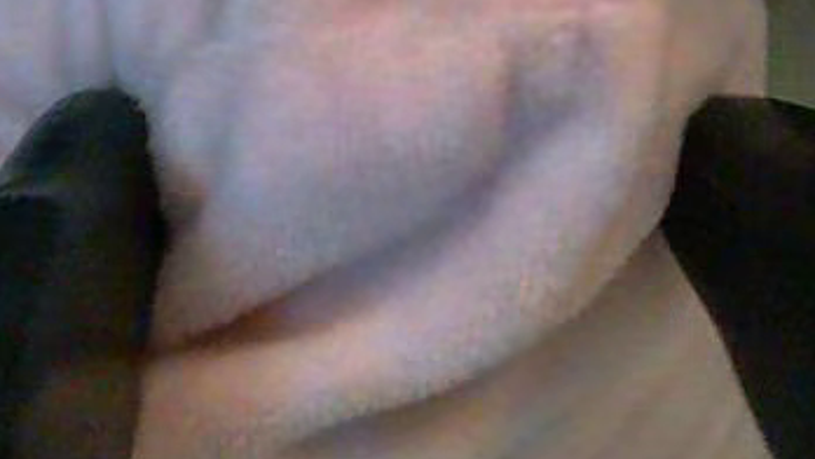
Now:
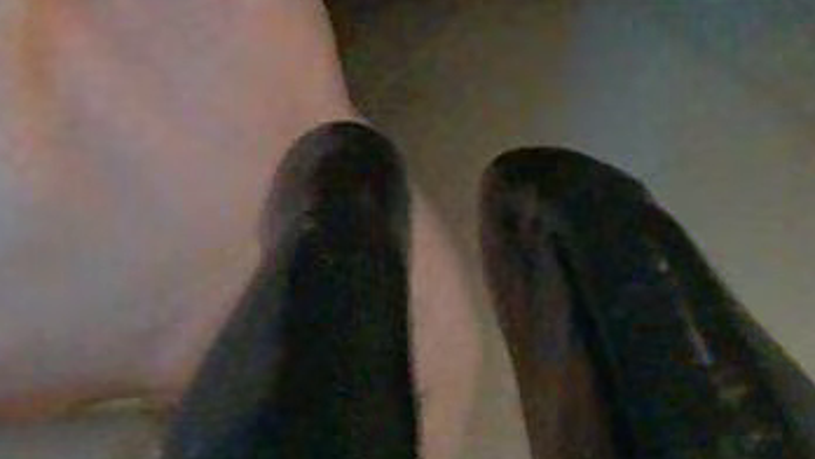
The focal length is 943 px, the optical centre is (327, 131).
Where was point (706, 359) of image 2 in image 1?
on the gripper
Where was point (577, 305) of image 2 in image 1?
on the gripper
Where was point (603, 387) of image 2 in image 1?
on the gripper
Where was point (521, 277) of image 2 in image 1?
on the gripper
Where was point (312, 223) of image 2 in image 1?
on the gripper
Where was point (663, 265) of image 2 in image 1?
on the gripper
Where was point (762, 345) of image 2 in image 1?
on the gripper
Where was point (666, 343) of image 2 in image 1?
on the gripper
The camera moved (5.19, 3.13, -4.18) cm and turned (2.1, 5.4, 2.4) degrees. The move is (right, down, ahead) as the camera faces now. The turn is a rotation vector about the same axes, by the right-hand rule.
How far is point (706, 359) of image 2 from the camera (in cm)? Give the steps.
In image 1: it moves with the camera, so can't triangulate
Depth by eye: about 6.2 cm
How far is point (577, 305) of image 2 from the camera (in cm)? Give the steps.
In image 1: it moves with the camera, so can't triangulate
Depth by eye: about 6.9 cm
